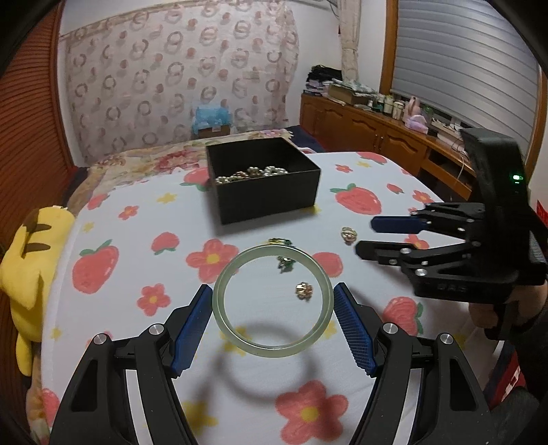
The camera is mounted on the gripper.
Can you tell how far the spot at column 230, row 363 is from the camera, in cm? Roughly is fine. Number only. 14
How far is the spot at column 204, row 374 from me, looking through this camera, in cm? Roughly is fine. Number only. 13
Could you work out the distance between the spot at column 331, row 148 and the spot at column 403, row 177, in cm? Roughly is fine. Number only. 163
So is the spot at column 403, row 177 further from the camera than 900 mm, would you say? No
